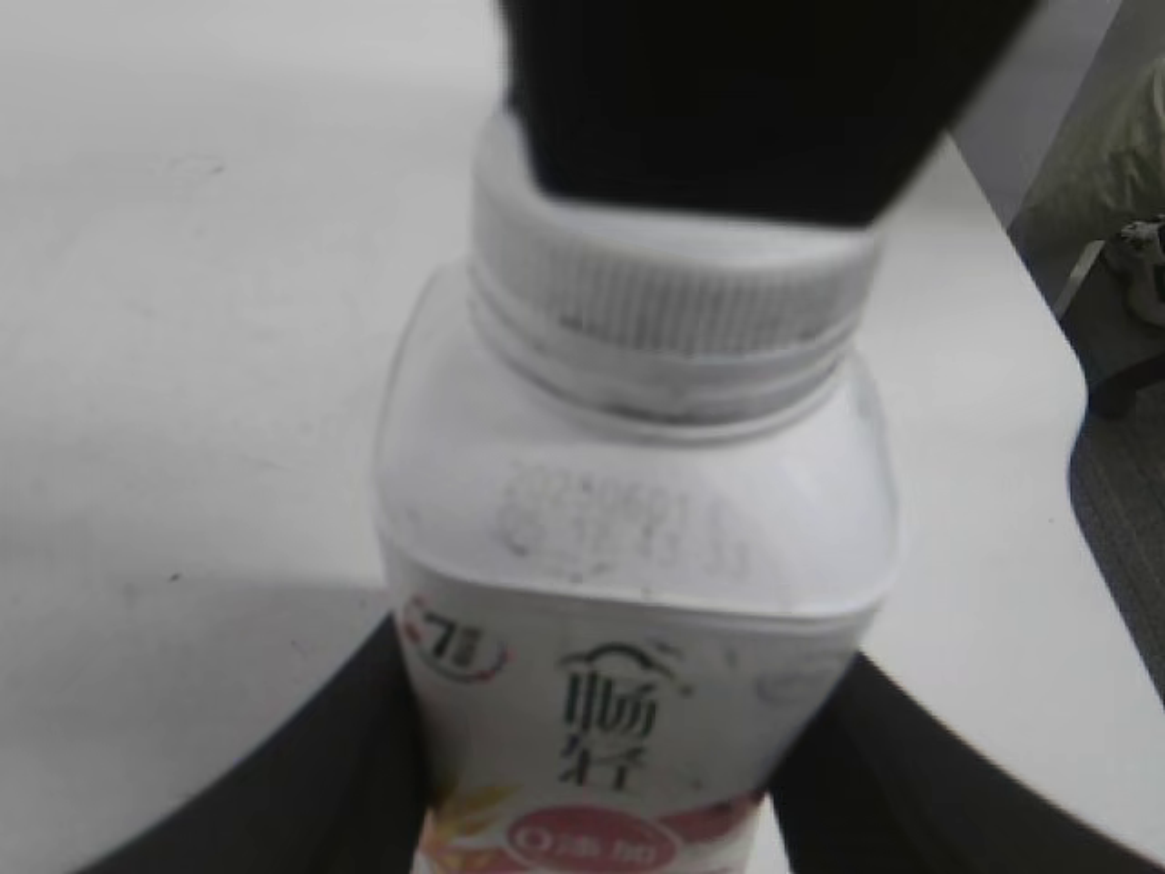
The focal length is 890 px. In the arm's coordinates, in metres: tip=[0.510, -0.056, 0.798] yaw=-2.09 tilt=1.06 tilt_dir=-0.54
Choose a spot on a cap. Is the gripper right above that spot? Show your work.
Cap: at (674, 274)
Going straight down, the gripper lands at: (603, 671)
Gap right in the image ≈ 0.001 m
Gap up in the image ≈ 0.004 m
Image right, in the arm's axes = (cos(yaw), sin(yaw)) = (cos(-2.09), sin(-2.09)) = (-0.496, -0.868)
Image up, in the arm's axes = (-sin(yaw), cos(yaw)) = (0.868, -0.496)
Move = gap right × image right + gap up × image up = 0.001 × (-0.496, -0.868) + 0.004 × (0.868, -0.496) = (0.003, -0.003) m
New position = tip + move = (0.510, -0.056) + (0.003, -0.003) = (0.513, -0.059) m
Length of the move = √(0.003² + (-0.003)²) = 0.004 m
Lined up (within 0.02 m)? 0.004 < 0.02, so yes
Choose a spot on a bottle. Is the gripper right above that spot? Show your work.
Bottle: at (638, 548)
Going straight down, the gripper lands at: (603, 671)
Gap right in the image ≈ 0.000 m
Gap up in the image ≈ -0.008 m (measured in the arm's xy plane; from this camera angle, the point appears above the landing spot)
Image right, in the arm's axes = (cos(yaw), sin(yaw)) = (cos(-2.09), sin(-2.09)) = (-0.496, -0.868)
Image up, in the arm's axes = (-sin(yaw), cos(yaw)) = (0.868, -0.496)
Move = gap right × image right + gap up × image up = 0.000 × (-0.496, -0.868) + (-0.008) × (0.868, -0.496) = (-0.007, 0.004) m
New position = tip + move = (0.510, -0.056) + (-0.007, 0.004) = (0.503, -0.052) m
Length of the move = √((-0.007)² + 0.004²) = 0.008 m
Lined up (within 0.02 m)? 0.008 < 0.02, so yes
